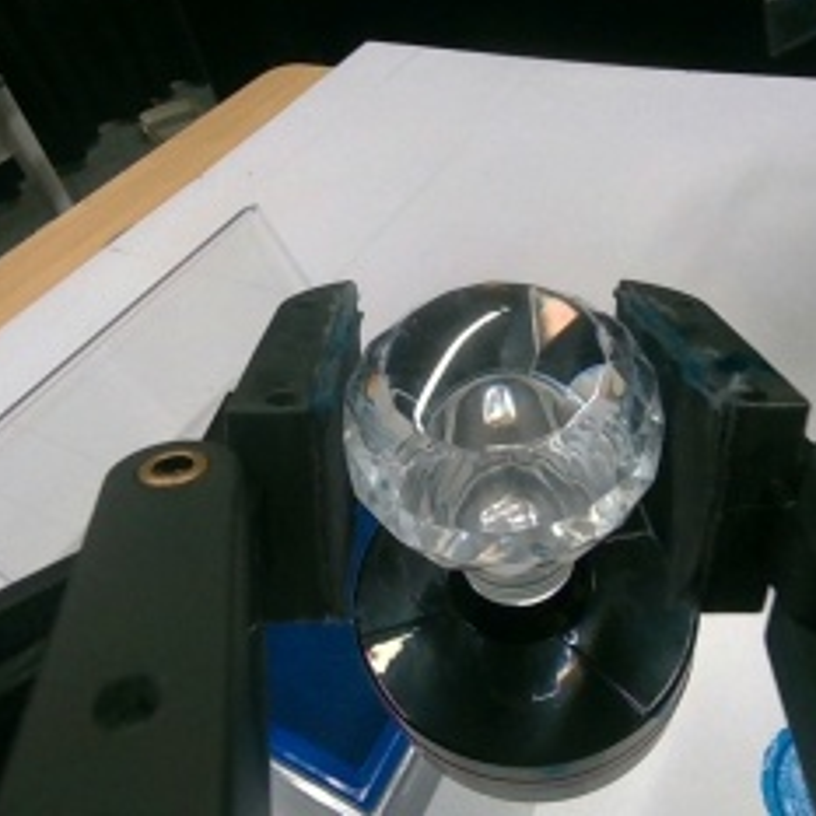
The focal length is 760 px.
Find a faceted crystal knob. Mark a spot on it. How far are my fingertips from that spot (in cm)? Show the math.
Where the fingertips would meet: at (482, 363), depth ≈ 10.8 cm
Faceted crystal knob: at (548, 492), depth ≈ 8.2 cm
Ahead = object depth − fingertip depth = 8.2 − 10.8 = -2.6 cm
Right of the fingertips ≈ 0.6 cm
Down from the fingertips ≈ 1.5 cm
Distance = √(ahead² + right² + down²) = √((-2.6)² + 0.6² + 1.5²) = 3.1 cm
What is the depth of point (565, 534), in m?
0.082
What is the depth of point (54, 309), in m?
0.395
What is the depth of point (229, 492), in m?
0.074
